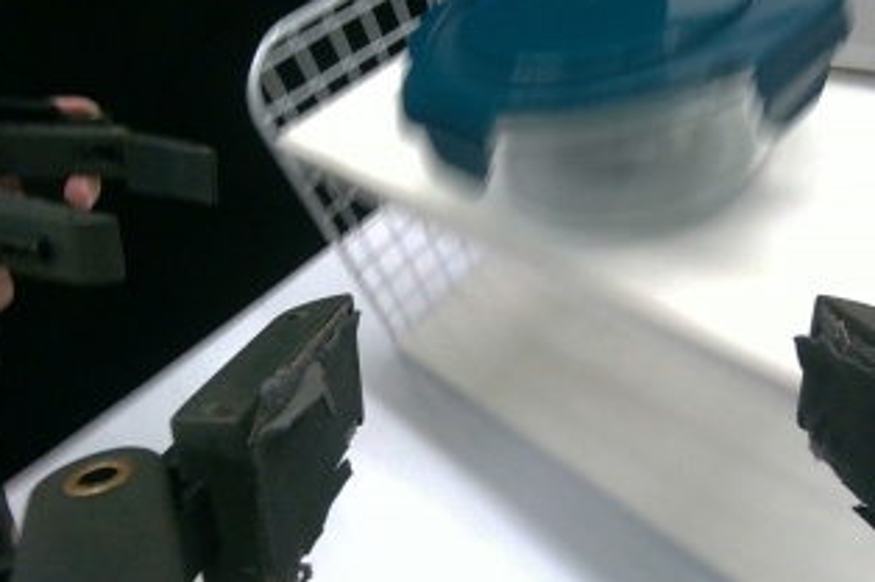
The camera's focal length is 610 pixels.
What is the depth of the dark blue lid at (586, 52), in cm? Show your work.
True size ≈ 13.7 cm
Edges: (405, 84), (841, 8)
Size in the image = √((841 − 405)² + (84 − 8)²) = 443 px
Distance = focal length × true size ÷ size in the image = 610 × 13.7 ÷ 443 = 18.9 cm
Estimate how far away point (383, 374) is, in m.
0.487
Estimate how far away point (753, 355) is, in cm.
17.8
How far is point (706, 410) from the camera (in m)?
0.381
